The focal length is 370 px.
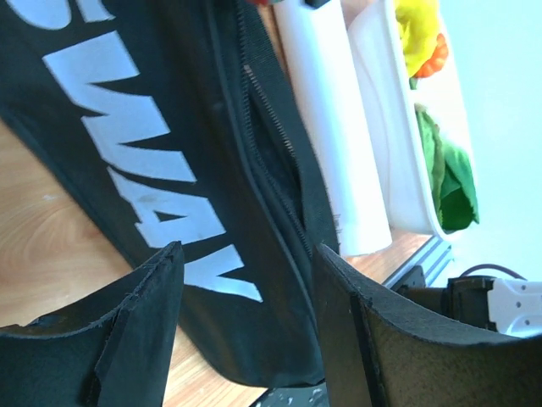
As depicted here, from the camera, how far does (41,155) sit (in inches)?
7.82

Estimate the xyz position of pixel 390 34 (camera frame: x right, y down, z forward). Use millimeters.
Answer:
(144, -204, 451)

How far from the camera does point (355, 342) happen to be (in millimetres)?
88

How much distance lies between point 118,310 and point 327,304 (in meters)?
0.065

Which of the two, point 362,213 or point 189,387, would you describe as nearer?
point 189,387

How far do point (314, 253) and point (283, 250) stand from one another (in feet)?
0.138

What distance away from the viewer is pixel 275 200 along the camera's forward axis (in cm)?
17.1

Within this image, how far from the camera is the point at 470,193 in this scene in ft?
1.675

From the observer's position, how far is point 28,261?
0.191m

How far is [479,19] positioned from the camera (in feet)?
2.183

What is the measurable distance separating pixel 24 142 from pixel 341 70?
0.956 ft

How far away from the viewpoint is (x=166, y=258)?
0.121m

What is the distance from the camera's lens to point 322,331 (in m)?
0.125

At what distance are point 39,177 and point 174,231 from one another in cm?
8.4

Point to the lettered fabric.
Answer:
(164, 178)

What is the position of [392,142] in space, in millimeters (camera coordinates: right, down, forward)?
(157, -78, 484)

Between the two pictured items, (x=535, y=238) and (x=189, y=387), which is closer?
(x=189, y=387)

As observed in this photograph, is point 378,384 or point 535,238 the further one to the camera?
point 535,238
